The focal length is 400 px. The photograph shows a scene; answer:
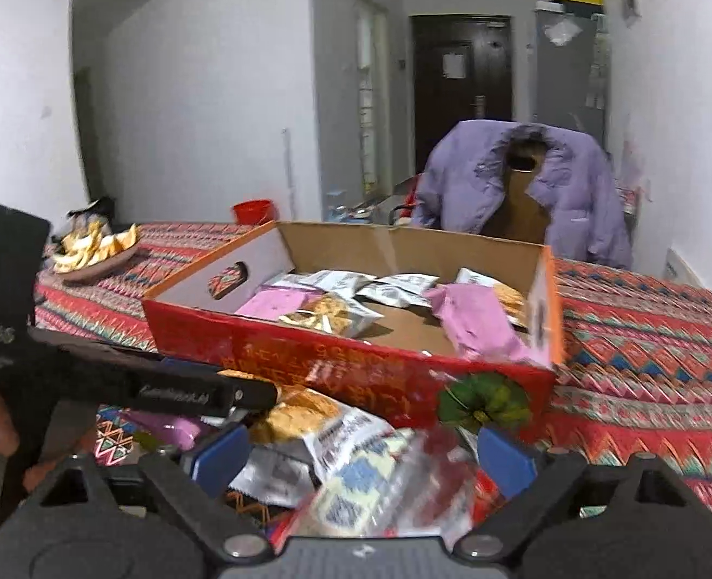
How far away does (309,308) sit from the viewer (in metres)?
0.357

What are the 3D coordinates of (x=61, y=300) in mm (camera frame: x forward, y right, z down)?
(510, -463, 3)

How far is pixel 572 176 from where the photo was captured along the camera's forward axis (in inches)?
37.60

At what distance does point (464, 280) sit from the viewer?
40.6 cm

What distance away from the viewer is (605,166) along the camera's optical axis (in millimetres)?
938

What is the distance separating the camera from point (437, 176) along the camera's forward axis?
1.202m

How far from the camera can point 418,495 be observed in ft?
0.528

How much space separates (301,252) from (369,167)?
139.21 inches

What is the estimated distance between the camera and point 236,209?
2.991 m

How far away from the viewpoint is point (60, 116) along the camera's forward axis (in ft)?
6.688

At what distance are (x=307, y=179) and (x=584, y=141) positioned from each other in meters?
2.217

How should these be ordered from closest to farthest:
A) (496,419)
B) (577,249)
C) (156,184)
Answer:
(496,419)
(577,249)
(156,184)

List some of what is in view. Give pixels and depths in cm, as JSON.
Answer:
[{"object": "red cardboard box", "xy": [354, 364], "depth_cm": 24.7}]

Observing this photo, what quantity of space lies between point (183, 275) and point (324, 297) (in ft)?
0.457

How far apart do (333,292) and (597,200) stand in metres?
0.927

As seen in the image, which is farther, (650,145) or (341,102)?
(341,102)

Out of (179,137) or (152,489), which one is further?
(179,137)

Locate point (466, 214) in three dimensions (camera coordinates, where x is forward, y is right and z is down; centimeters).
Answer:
(112.9, 31.9, -22.3)
